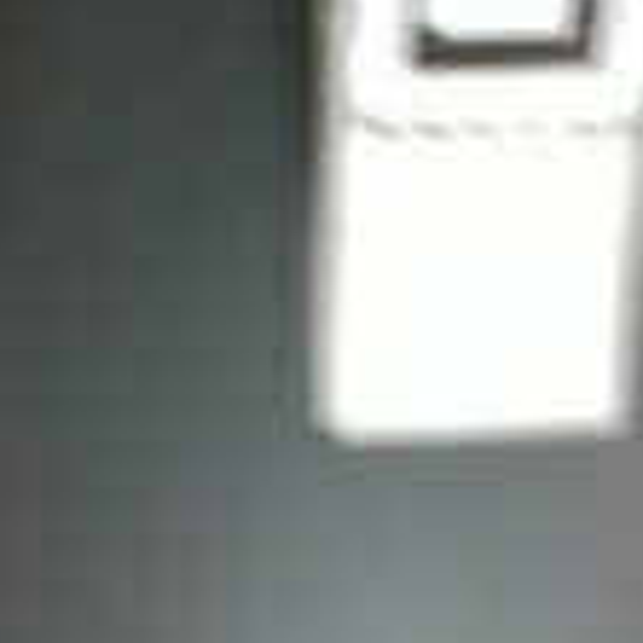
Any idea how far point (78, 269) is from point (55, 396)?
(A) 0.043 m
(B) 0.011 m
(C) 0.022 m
(B)
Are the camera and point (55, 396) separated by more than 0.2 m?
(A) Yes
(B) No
(B)
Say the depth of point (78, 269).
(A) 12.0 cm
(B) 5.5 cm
(A)
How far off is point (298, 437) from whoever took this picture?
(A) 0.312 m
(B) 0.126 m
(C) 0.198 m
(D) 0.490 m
(B)
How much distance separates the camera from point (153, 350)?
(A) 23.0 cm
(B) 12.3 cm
(B)
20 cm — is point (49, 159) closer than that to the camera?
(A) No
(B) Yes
(B)
